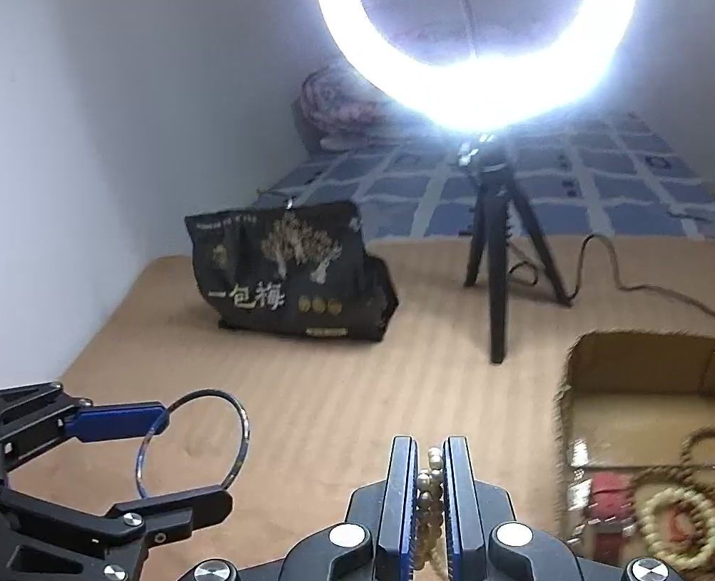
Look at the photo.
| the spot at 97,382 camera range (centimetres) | 51.0 |
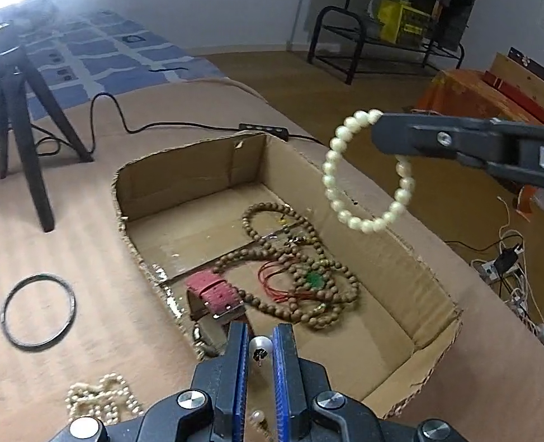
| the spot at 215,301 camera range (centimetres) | 19.6 |
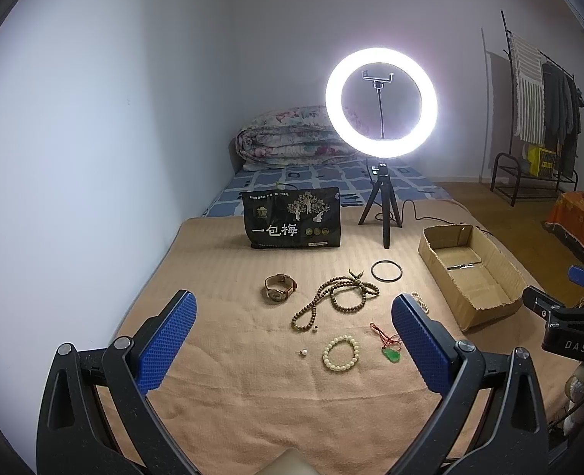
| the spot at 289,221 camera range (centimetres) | 57.2 |
